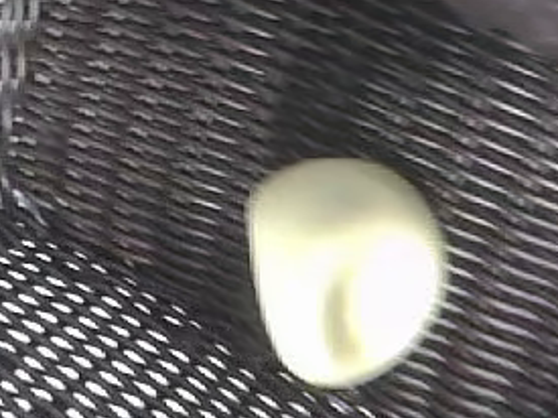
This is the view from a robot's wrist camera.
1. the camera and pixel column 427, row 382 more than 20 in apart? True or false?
False.
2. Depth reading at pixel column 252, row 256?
About 11.7 in.
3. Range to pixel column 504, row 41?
About 10.0 in.
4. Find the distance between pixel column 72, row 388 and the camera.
About 11.5 in.
